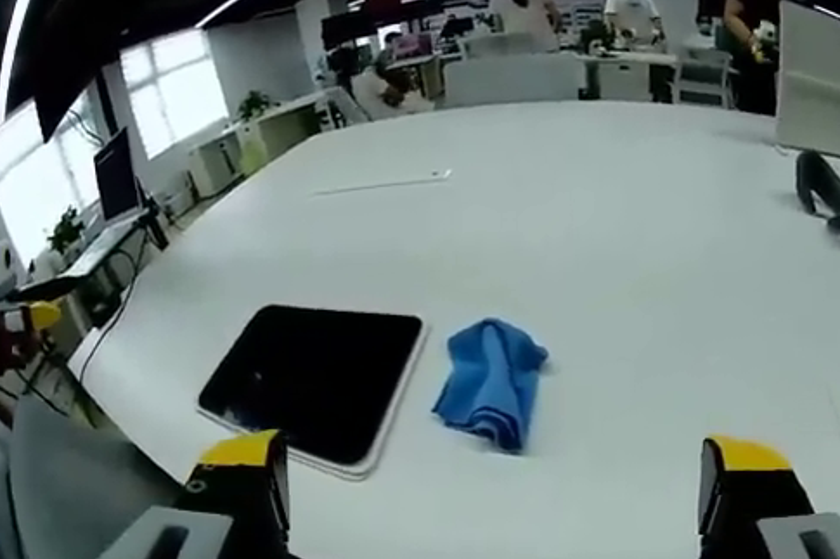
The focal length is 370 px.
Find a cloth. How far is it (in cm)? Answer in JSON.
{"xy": [492, 379], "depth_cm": 25.1}
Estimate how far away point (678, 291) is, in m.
0.322
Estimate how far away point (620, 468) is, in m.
0.207
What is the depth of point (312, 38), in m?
4.255
